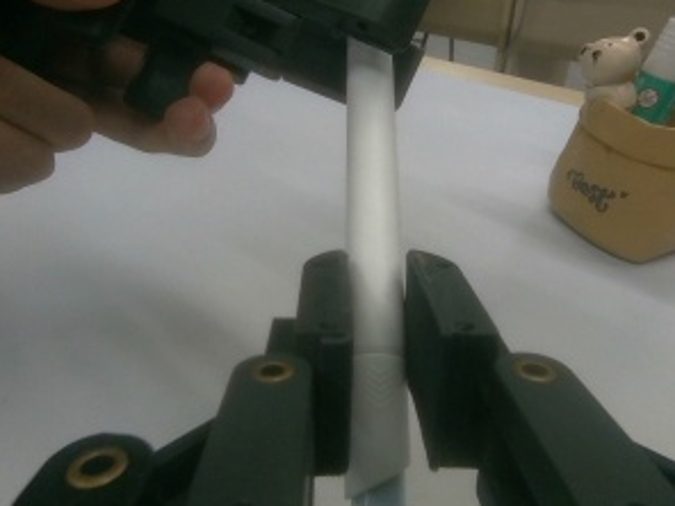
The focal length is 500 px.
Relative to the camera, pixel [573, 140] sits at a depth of 27.4 cm.
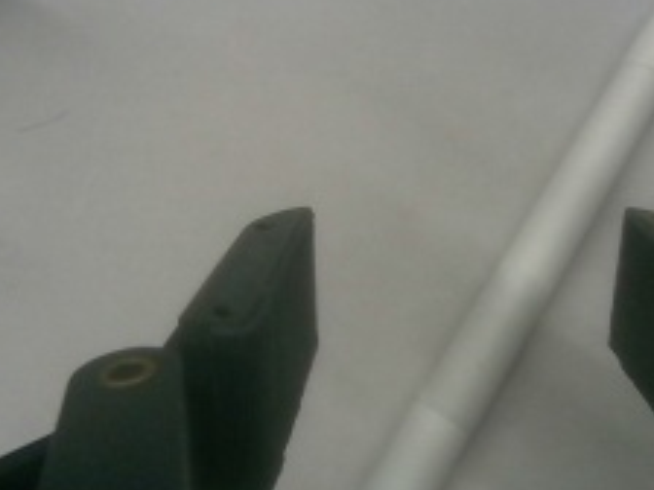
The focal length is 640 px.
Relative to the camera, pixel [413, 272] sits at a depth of 14.4 cm.
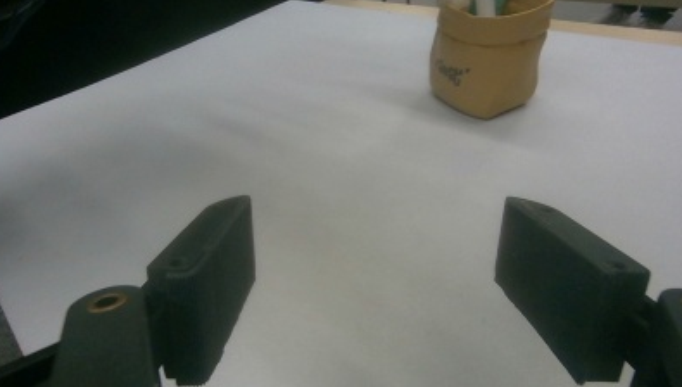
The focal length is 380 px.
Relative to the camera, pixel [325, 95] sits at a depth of 35.3 cm.
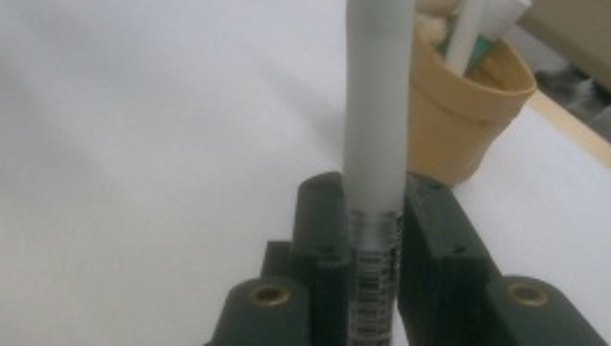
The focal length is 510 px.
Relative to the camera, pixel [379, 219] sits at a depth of 8.6 cm.
